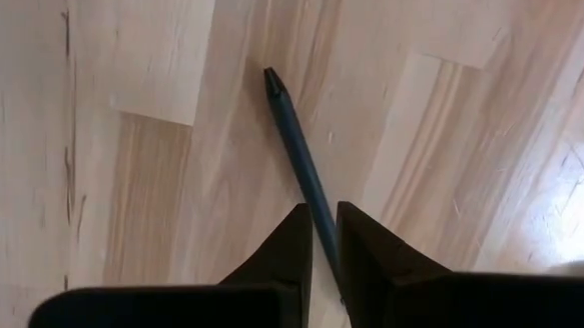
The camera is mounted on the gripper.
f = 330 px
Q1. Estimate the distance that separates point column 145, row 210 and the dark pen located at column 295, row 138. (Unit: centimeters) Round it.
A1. 8

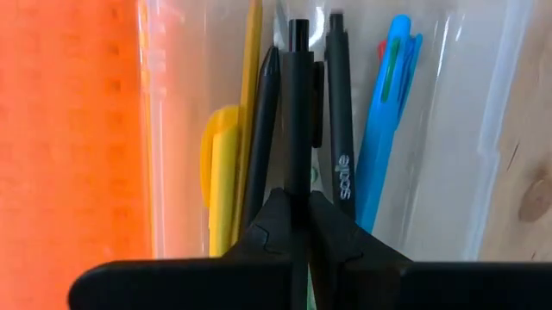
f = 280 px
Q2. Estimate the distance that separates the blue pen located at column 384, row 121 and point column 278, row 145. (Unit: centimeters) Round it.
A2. 5

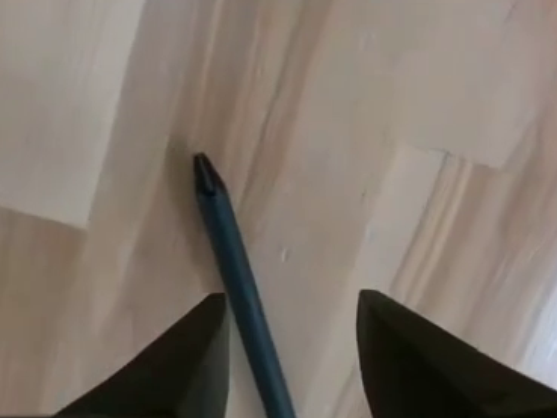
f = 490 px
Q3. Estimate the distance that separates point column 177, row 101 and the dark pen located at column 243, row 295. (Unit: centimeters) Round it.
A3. 6

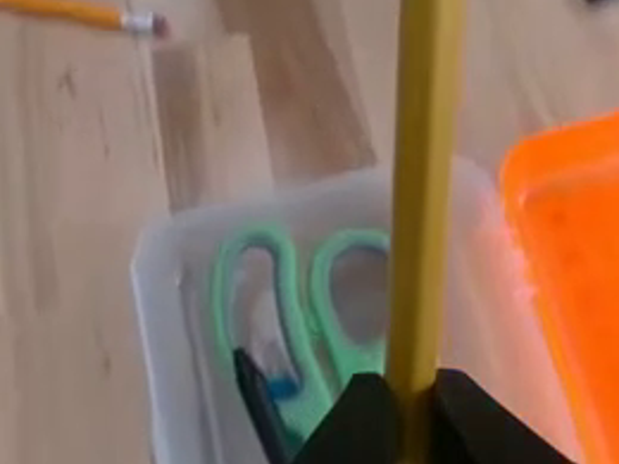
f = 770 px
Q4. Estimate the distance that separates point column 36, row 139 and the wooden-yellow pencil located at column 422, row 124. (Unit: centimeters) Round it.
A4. 28

